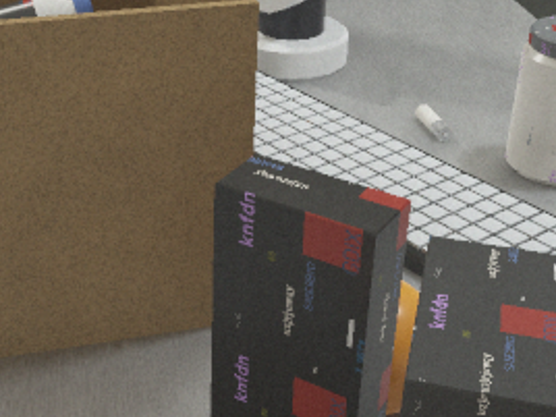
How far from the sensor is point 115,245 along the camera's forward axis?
0.626 m

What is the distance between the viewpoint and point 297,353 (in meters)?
0.515

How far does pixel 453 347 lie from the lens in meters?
0.384

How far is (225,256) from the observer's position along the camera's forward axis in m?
0.511

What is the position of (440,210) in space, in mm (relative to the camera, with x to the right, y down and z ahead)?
(121, 1, 793)

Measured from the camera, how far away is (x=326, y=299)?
1.609 ft

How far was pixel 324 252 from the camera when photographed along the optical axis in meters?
0.479

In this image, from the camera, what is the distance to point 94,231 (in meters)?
0.616

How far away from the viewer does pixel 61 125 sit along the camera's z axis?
575mm

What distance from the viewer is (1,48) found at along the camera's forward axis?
54.1cm
